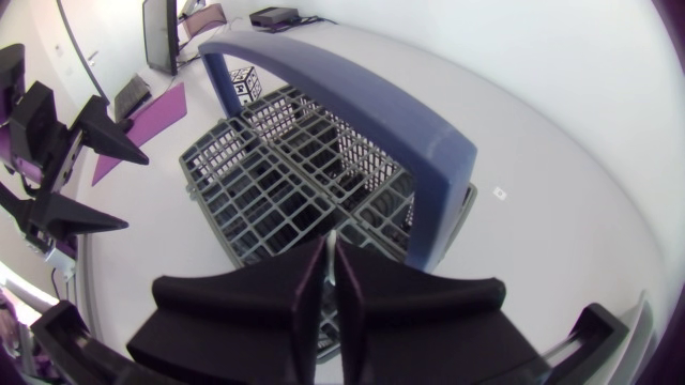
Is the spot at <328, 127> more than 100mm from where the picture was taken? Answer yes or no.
Yes
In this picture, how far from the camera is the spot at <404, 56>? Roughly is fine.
506mm
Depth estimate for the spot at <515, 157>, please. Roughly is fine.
295mm
